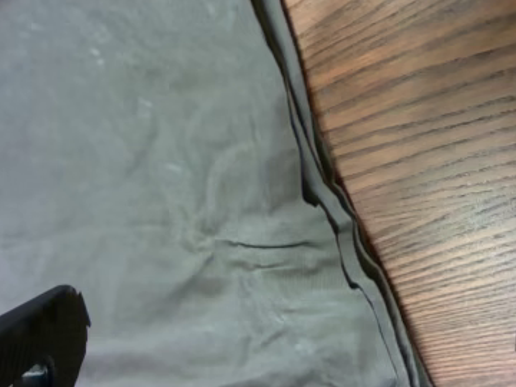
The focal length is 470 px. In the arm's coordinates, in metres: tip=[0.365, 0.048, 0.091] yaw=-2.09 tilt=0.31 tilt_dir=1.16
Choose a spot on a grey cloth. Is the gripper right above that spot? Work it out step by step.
Grey cloth: pixel (106, 172)
Going straight down, the gripper lands at: (382, 124)
Offset right in the image ~ -0.138 m
Offset up in the image ~ -0.048 m
Image right, in the arm's axes = (cos(yaw), sin(yaw)) = (cos(-2.09), sin(-2.09)) = (-0.496, -0.868)
Image up, in the arm's axes = (-sin(yaw), cos(yaw)) = (0.868, -0.496)
Move = offset right * image right + offset up * image up = -0.138 * (-0.496, -0.868) + (-0.048) * (0.868, -0.496) = (0.027, 0.144) m
Goal = tip + move = (0.365, 0.048) + (0.027, 0.144) = (0.392, 0.192) m
Distance to move = sqrt(0.027**2 + 0.144**2) = 0.147 m
Lined up (within 0.02 m)? 0.147 >= 0.02, so no
